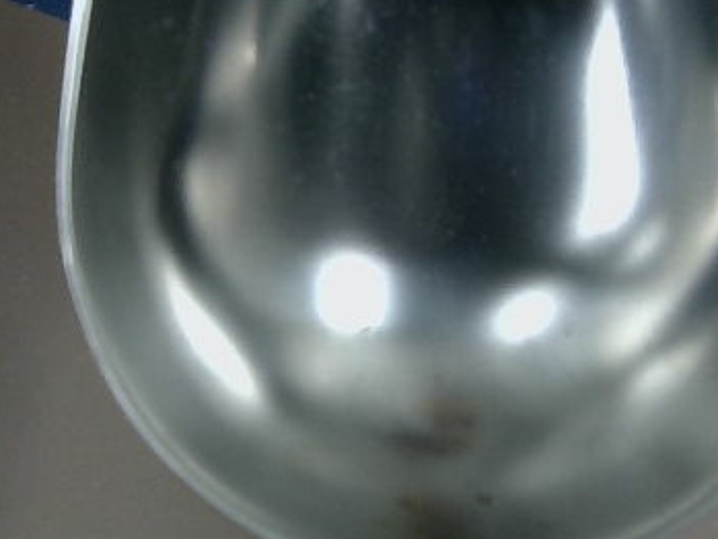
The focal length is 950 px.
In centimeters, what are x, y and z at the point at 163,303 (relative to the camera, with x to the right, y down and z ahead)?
(-2.8, 0.5, 13.5)

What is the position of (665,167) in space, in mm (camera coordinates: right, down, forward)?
(45, -15, 139)

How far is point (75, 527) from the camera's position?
42.5cm

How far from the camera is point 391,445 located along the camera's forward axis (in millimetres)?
129

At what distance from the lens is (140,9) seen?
138mm

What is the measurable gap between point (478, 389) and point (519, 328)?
11 millimetres

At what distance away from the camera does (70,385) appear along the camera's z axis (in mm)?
393

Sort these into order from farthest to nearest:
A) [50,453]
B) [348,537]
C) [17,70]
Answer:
1. [50,453]
2. [17,70]
3. [348,537]

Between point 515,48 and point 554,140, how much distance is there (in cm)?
1.5

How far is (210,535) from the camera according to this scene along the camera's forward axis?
440 mm

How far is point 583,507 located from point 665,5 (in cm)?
7.3

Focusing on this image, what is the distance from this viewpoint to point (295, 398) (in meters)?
0.13

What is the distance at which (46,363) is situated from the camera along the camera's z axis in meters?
0.39

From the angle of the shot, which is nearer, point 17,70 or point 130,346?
point 130,346

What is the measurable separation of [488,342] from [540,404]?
0.036ft

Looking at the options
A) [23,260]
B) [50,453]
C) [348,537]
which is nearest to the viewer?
[348,537]

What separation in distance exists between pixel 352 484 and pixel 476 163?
48mm

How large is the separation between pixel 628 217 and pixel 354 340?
0.143 ft

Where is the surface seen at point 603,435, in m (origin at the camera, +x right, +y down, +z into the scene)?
(0.033, 0.022, 0.129)

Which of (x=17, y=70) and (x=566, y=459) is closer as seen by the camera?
(x=566, y=459)

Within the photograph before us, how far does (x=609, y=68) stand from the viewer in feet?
0.46

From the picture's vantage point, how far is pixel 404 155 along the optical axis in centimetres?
13.7

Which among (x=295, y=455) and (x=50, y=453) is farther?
(x=50, y=453)
